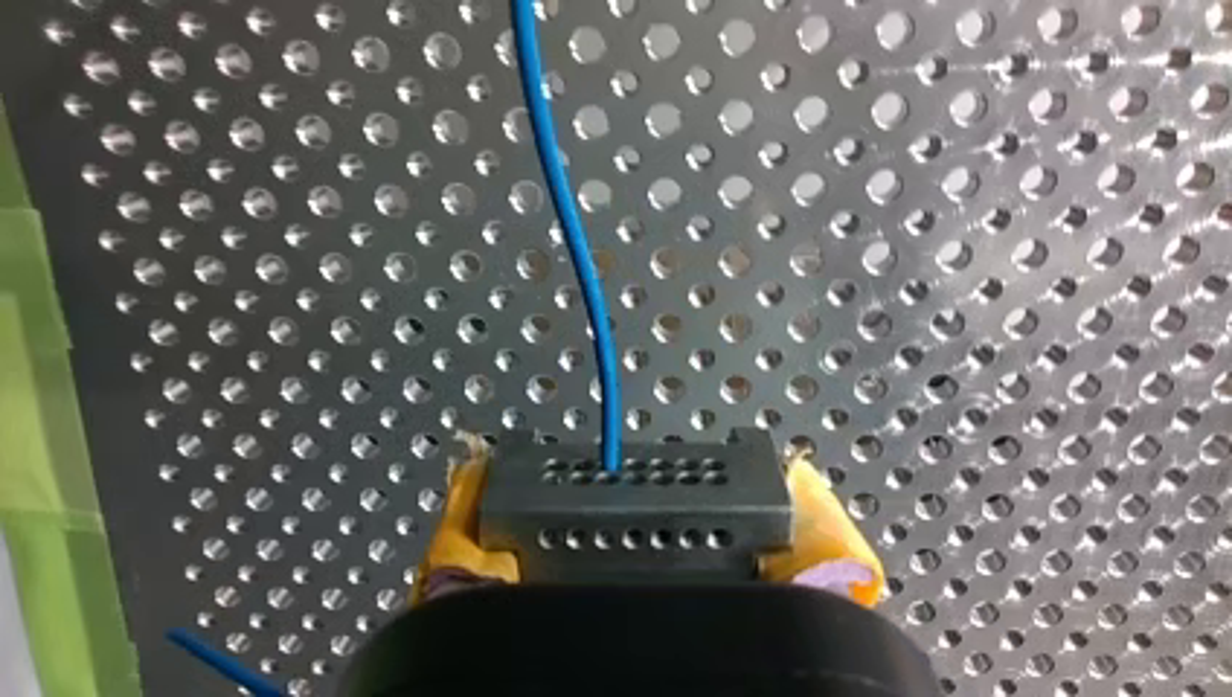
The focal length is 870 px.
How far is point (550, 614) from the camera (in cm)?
8.3
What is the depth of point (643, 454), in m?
0.127
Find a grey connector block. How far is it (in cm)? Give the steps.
Location: (669, 521)
Endpoints: (480, 506), (788, 506)
Apparent span = 788 - 480 = 308 px
Real span ~ 4.1 cm
Distance from the camera = focal length * real span / apparent span = 870 * 4.1 / 308 = 11.6 cm
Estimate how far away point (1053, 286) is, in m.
0.250
